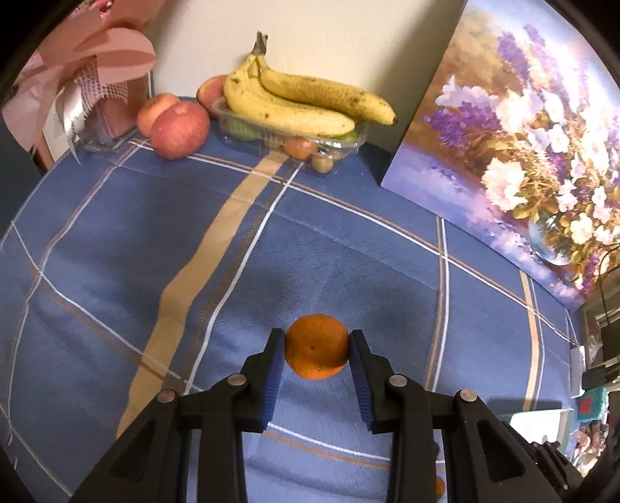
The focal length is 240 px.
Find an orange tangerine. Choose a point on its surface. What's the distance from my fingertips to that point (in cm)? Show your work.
Where the fingertips would meet: at (312, 333), depth ≈ 13.1 cm
Orange tangerine: at (316, 346), depth ≈ 10.6 cm
Ahead = object depth − fingertip depth = 10.6 − 13.1 = -2.5 cm
Right of the fingertips ≈ 0.2 cm
Down from the fingertips ≈ 0.0 cm
Straight-line distance = √(ahead² + right² + down²) = √((-2.5)² + 0.2² + 0.0²) = 2.5 cm
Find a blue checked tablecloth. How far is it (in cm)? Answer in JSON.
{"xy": [348, 251], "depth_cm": 22.0}
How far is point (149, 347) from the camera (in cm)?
14.4
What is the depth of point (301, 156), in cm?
25.8
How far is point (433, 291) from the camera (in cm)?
22.3
